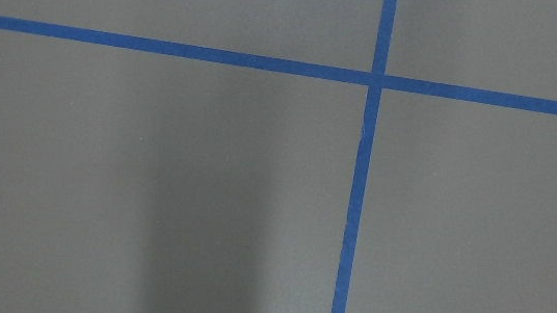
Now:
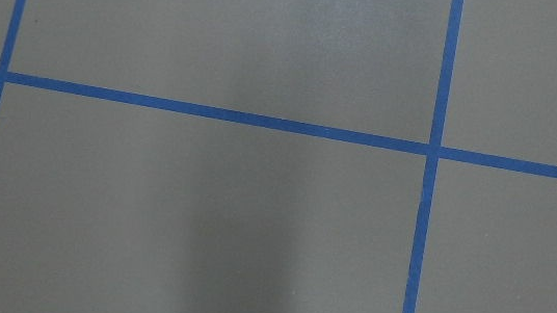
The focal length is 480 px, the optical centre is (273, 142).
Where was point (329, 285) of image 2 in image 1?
[259, 234]
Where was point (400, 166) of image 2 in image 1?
[339, 99]
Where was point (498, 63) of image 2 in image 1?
out of view
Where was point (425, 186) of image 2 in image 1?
[367, 121]
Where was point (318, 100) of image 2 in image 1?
[244, 24]
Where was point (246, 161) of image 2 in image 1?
[163, 97]
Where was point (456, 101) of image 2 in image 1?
[404, 21]
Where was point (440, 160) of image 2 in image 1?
[382, 91]
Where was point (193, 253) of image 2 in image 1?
[106, 202]
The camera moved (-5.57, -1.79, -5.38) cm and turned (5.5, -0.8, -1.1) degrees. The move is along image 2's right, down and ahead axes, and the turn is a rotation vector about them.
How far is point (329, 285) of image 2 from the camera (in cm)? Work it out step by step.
Match in image 1: (259, 234)
Lens distortion: small
With the camera's turn undone = (259, 234) rotated by (-5.5, 0.8, 1.1) degrees = (263, 283)
Disparity in x = 263 - 329 = -66 px
Pixels from centre = 263 - 273 = -10 px
Depth = (focal length * move right - pixels from centre * move ahead) / disparity = (480 * (-5.57) - (-10) * (-5.38)) / (-66) = (-2673.6 - 53.8) / (-66) = -2727.4 / (-66) = 41.3 cm
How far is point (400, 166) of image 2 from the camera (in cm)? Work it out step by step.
Match in image 1: (339, 99)
Lens distortion: small
With the camera's turn undone = (339, 99) rotated by (-5.5, 0.8, 1.1) degrees = (346, 146)
Disparity in x = 346 - 400 = -54 px
Pixels from centre = 346 - 273 = 73 px
Depth = (focal length * move right - pixels from centre * move ahead) / disparity = (480 * (-5.57) - 73 * (-5.38)) / (-54) = (-2673.6 - (-392.74)) / (-54) = -2280.86 / (-54) = 42.2 cm
